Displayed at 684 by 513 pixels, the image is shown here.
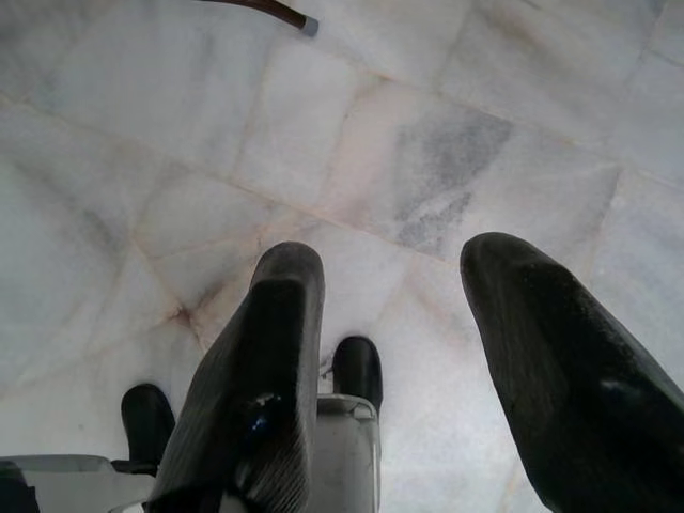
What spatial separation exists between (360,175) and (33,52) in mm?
654

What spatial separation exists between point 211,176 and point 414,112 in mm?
345

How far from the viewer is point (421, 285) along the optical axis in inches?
26.18

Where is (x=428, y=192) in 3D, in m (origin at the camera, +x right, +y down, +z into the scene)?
(0.140, -0.091, 0.681)

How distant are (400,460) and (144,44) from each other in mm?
804

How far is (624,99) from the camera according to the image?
69.1cm

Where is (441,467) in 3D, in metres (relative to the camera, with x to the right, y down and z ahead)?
(0.152, 0.322, 0.635)

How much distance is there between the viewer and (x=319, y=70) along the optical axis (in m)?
0.71

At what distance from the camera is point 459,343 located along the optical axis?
2.145ft

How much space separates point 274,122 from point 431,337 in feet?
1.39

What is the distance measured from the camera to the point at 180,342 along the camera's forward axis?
66.3cm

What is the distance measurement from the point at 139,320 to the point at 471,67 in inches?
26.37

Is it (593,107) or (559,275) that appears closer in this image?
(559,275)

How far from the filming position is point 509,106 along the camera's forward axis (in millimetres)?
694

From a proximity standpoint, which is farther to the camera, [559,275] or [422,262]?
[422,262]

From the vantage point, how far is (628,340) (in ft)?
0.20

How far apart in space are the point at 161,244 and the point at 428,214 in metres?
0.42

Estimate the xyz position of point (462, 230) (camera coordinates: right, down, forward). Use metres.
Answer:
(0.192, -0.032, 0.673)

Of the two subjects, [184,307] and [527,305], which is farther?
[184,307]

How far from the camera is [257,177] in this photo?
0.69 meters

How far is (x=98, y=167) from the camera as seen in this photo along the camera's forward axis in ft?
2.32
